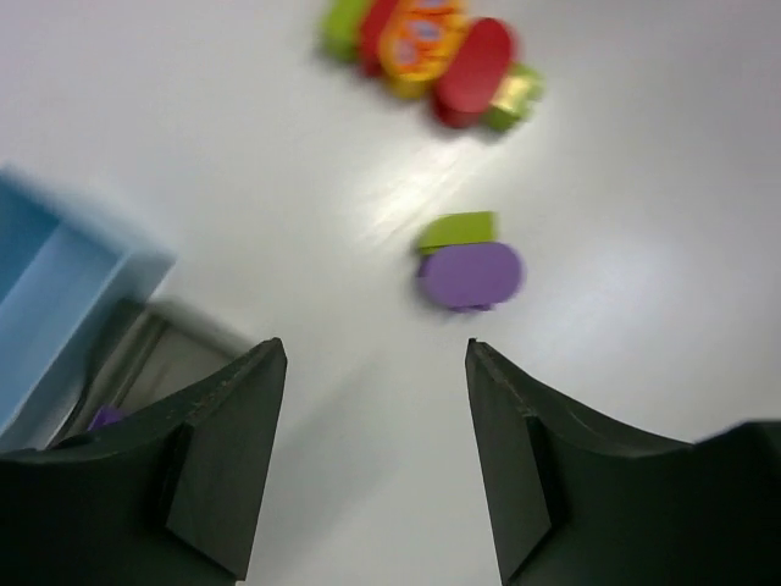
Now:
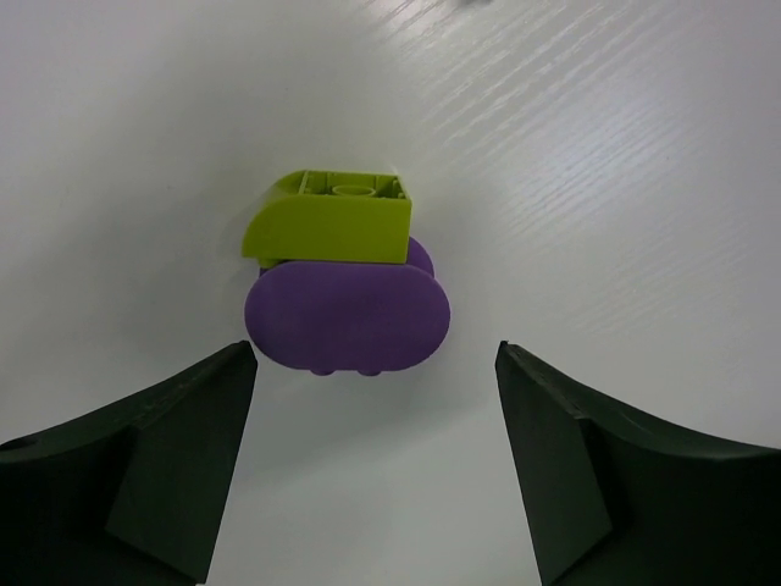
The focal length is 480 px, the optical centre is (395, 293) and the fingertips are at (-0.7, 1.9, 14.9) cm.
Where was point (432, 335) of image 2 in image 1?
[512, 280]
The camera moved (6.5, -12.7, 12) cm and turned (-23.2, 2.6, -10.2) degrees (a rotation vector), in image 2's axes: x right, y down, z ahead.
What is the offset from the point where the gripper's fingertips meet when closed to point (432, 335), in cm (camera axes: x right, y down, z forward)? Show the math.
Same point in image 1: (512, 280)
Lens distortion: small
Without the rotation = (512, 280) rotated by (23.2, -2.6, 10.2) degrees = (517, 96)
Shift in y = 96 - 335 = -239 px
Pixels from centre = 96 - 293 = -197 px
Depth = (focal length * move down - pixels from centre * move ahead) / shift = (480 * (-12.7) - (-197) * 12) / (-239) = (-6096 - (-2364)) / (-239) = -3732 / (-239) = 15.6 cm
Right of the camera = (x - centre x) * depth / focal length = (432 - 395) * 15.6 / 480 = 1.2 cm
Down from the camera = (y - centre y) * depth / focal length = (335 - 293) * 15.6 / 480 = 1.4 cm
From the fingertips = (right, down, depth) - fingertips = (1.2, 1.4, 15.6) - (-0.7, 1.9, 14.9) = (1.9, -0.5, 0.7) cm
Would closing now pinch that exact spot? maybe
